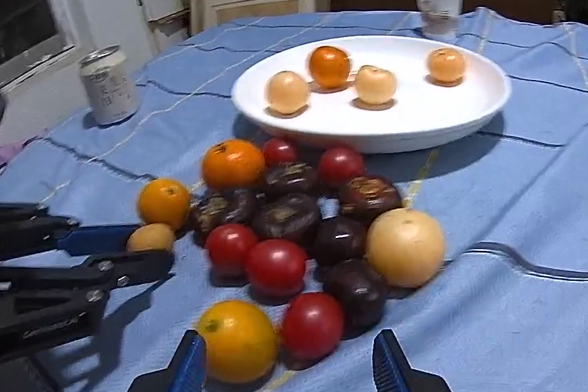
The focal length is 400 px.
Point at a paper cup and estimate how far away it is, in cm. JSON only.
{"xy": [438, 2], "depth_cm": 48.4}
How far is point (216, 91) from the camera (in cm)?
46.2
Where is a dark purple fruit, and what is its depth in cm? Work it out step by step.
Location: (341, 236)
Edges: (312, 245), (365, 232)
Size in pixels = sqrt((365 - 312)**2 + (245 - 232)**2) = 55 px
True size ~ 2.9 cm
Distance from the camera = focal length * true size / size in pixels = 400 * 2.9 / 55 = 21.1 cm
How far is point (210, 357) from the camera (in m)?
0.16
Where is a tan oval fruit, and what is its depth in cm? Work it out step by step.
Location: (406, 239)
Edges: (366, 242), (444, 254)
Size in pixels = sqrt((444 - 366)**2 + (254 - 242)**2) = 79 px
True size ~ 4.0 cm
Distance from the camera = focal length * true size / size in pixels = 400 * 4.0 / 79 = 20.3 cm
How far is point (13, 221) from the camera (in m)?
0.19
